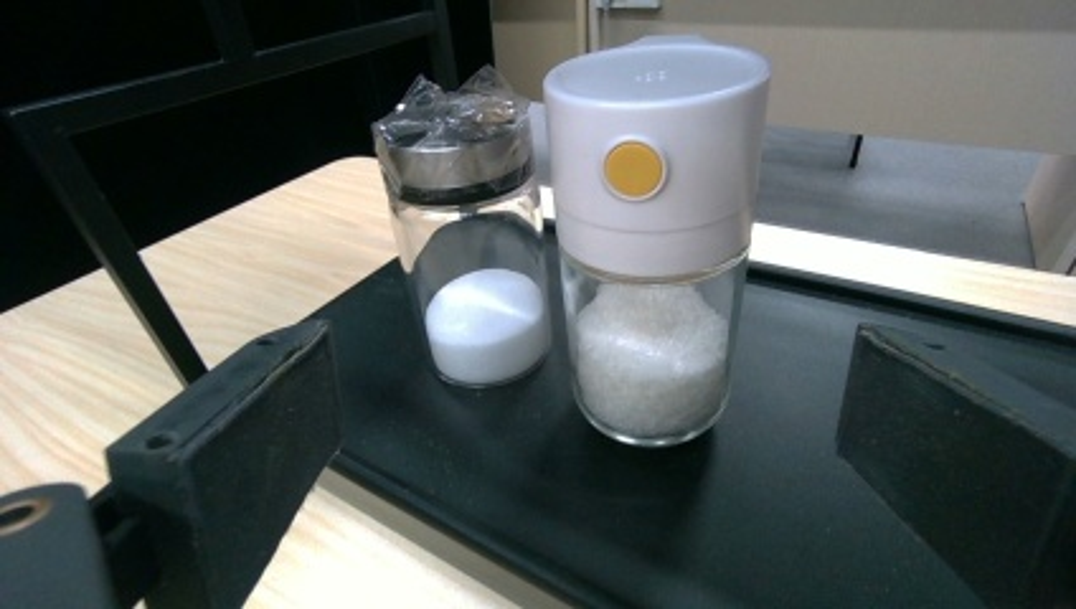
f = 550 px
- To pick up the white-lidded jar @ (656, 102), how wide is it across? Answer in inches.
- 2.2in.
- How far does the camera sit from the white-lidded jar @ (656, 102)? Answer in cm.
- 12.7cm.
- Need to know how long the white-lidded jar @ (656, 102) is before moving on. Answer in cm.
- 13.7cm.
